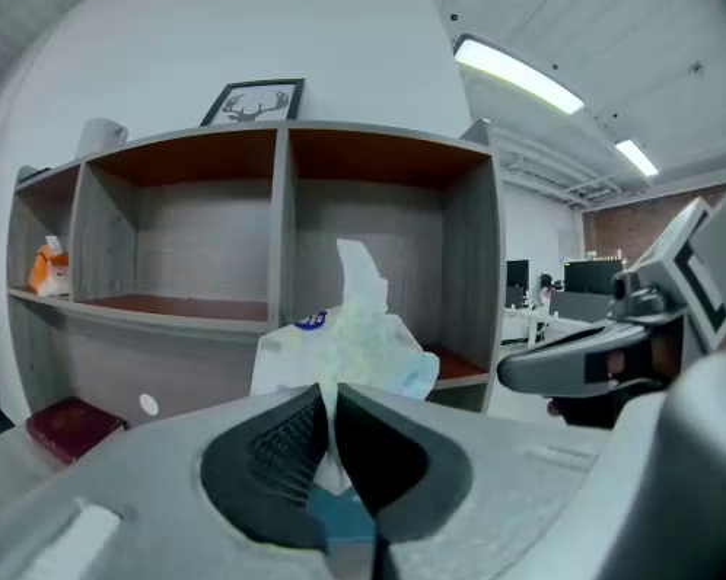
With point x=283, y=303 set to zero depth, point x=311, y=233 sits at 10.6 centimetres.
The distance between the lens and point x=223, y=150 is 20.5 centimetres.
From the lens, point x=166, y=147 is about 17.0 centimetres away.
